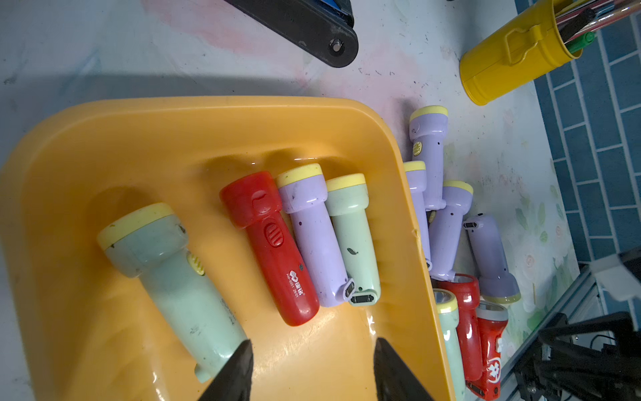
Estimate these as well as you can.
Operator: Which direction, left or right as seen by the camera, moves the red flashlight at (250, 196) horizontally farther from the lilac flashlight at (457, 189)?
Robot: left
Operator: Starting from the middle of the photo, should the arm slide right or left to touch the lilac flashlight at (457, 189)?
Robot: right
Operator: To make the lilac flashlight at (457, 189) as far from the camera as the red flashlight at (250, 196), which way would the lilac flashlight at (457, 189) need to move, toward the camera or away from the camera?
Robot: toward the camera
